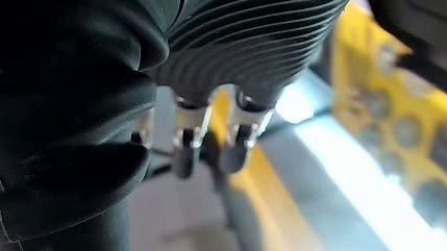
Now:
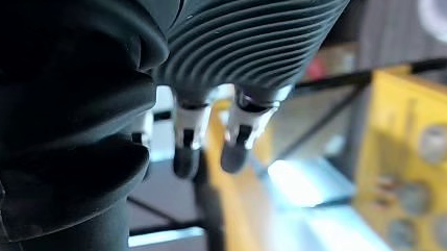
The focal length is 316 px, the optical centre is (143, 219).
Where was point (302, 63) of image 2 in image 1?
on the gripper
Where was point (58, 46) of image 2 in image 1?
on the gripper
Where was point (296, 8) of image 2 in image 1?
on the gripper
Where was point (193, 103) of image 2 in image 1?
on the gripper
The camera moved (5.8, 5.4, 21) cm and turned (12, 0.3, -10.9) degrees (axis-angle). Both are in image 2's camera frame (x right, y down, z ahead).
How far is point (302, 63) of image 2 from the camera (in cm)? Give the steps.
In image 1: it moves with the camera, so can't triangulate
Estimated depth ≈ 11.2 cm
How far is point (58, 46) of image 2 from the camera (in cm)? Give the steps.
In image 1: it moves with the camera, so can't triangulate
Estimated depth ≈ 5.1 cm
